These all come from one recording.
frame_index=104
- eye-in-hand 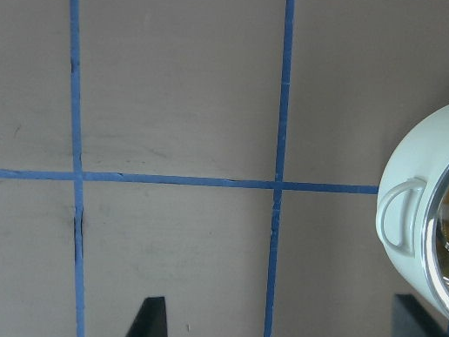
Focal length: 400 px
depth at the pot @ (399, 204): 38.4 centimeters.
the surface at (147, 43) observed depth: 45.9 centimeters.
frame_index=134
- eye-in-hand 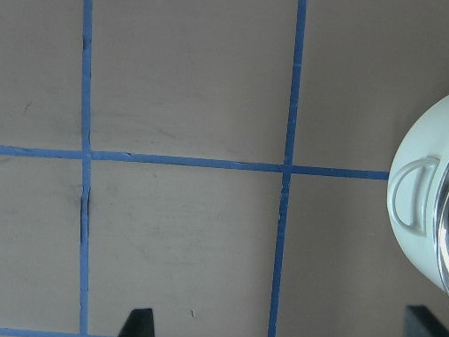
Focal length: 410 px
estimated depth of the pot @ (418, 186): 37.4 centimeters.
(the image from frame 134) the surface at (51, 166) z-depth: 49.9 centimeters.
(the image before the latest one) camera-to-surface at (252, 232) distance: 49.6 centimeters.
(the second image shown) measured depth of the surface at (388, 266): 49.9 centimeters.
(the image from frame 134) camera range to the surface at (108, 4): 46.6 centimeters.
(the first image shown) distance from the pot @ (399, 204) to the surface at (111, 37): 35.7 centimeters.
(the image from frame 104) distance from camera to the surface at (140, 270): 51.0 centimeters.
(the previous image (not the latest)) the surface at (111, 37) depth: 46.0 centimeters.
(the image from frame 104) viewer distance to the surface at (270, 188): 48.5 centimeters.
